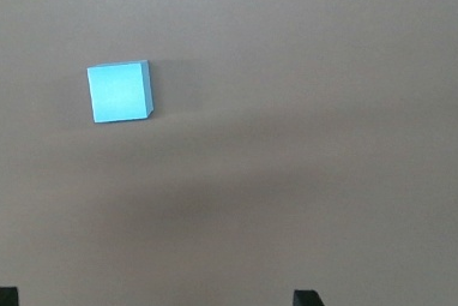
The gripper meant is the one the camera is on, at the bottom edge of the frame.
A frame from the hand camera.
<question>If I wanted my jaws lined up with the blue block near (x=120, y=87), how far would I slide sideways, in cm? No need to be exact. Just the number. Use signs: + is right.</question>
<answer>-6</answer>
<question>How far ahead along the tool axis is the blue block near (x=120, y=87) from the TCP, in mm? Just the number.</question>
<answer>358</answer>
